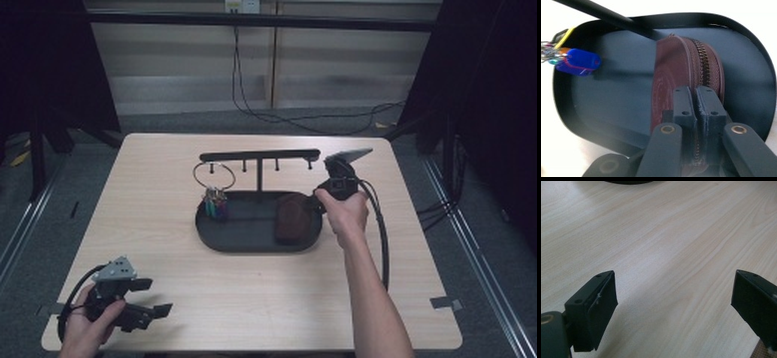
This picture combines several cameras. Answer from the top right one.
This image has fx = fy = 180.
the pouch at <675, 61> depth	15.2 centimetres
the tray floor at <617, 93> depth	25.0 centimetres
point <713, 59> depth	14.4 centimetres
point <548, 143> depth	33.8 centimetres
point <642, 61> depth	22.7 centimetres
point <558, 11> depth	34.0 centimetres
